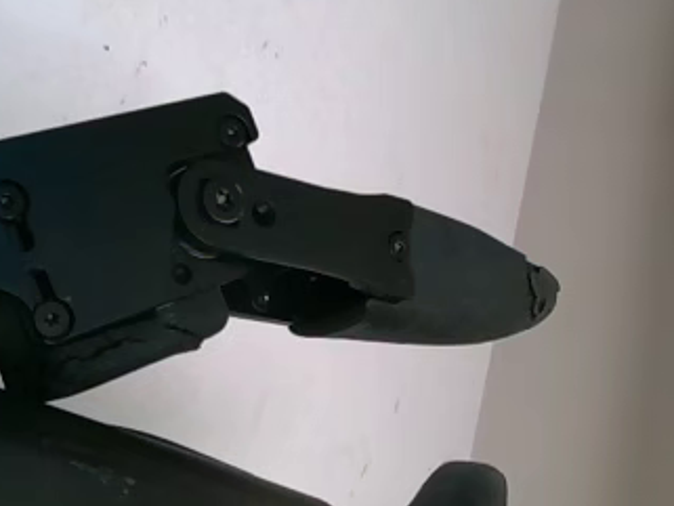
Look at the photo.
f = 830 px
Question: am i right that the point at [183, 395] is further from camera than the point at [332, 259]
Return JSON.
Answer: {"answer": true}

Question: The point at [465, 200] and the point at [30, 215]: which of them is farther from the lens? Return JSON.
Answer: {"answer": "point at [465, 200]"}

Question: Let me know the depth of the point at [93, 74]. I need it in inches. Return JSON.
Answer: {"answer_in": 9.6}

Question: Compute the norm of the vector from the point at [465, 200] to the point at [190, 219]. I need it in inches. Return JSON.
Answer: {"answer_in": 20.3}

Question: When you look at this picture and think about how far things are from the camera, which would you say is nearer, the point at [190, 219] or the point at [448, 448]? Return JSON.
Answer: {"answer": "point at [190, 219]"}

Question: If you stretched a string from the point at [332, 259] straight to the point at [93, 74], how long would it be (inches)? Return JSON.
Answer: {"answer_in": 6.8}

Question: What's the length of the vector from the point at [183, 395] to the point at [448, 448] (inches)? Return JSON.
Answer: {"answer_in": 13.6}

